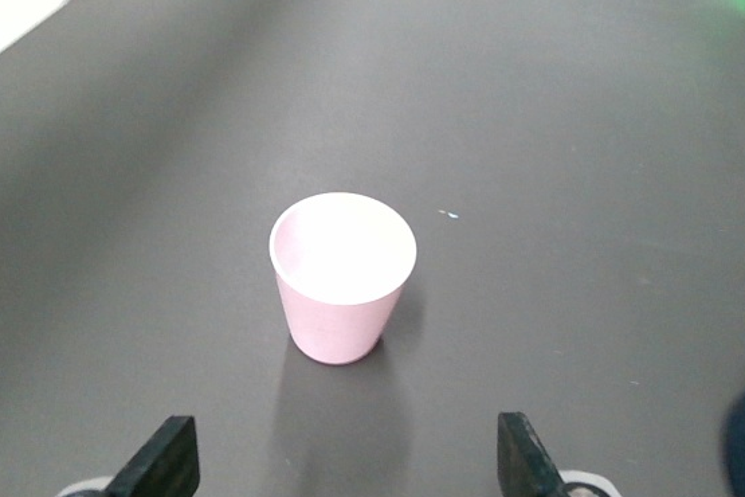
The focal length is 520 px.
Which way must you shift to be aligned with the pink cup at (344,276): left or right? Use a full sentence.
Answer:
To center on the pink cup at (344,276), the arm must translate left.
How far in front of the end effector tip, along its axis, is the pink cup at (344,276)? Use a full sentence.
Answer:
The forward offset of the pink cup at (344,276) from the gripper's fingertips along the tool axis is 16.0 centimeters.
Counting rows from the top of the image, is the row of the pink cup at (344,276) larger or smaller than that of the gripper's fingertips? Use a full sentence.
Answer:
The row number is smaller for the pink cup at (344,276).
